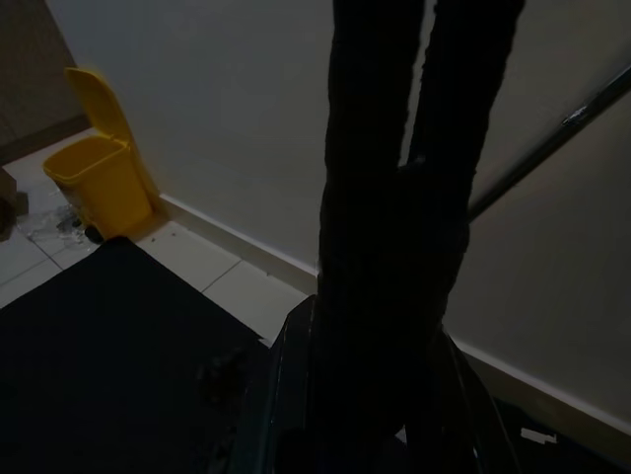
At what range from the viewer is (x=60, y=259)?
114.3 cm

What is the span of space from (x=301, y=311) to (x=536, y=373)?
68.7 cm

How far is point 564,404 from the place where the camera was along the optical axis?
0.635 meters

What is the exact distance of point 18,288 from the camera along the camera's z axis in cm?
106.4

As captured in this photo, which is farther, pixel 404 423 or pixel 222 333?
pixel 222 333

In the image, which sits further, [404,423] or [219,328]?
[219,328]

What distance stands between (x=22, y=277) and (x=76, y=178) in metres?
0.330

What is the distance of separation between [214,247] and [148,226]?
0.258 metres

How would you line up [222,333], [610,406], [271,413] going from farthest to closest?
[222,333], [610,406], [271,413]

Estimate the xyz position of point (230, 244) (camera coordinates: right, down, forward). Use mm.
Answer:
(-239, 21, 1077)

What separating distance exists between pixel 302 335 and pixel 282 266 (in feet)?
2.909

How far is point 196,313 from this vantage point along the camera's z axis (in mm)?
947

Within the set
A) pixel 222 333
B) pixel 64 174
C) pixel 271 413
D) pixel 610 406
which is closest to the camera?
pixel 271 413

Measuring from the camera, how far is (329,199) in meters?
0.064

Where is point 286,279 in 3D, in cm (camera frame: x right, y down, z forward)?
(-8.0, 10.7, 98.7)

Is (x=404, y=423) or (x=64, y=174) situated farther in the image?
(x=64, y=174)

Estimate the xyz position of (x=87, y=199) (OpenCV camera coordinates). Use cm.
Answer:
(-63.4, -10.0, 108.4)

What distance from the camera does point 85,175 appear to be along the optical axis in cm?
105.8

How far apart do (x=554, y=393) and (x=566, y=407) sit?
1.03 inches

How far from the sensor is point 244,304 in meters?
0.960

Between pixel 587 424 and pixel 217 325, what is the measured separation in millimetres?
725

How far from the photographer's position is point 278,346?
8.8cm

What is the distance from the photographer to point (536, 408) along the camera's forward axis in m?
0.677
